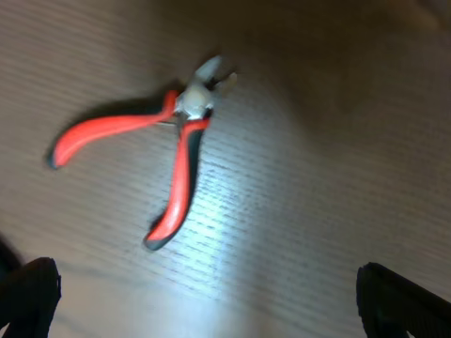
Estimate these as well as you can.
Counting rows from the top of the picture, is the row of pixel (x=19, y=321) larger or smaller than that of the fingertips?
Larger.
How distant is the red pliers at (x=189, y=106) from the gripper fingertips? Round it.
Roughly 8 centimeters.
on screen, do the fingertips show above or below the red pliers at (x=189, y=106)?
Below.
